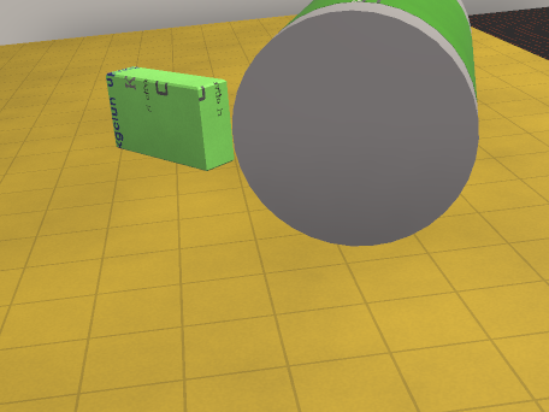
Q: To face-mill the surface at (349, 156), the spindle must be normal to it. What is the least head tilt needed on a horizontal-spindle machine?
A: ~0 degrees
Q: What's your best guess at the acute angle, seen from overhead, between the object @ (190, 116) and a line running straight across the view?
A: ~43 degrees
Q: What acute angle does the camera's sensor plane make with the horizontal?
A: ~68 degrees
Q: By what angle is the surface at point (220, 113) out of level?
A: ~90 degrees
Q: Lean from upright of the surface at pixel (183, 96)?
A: ~0 degrees
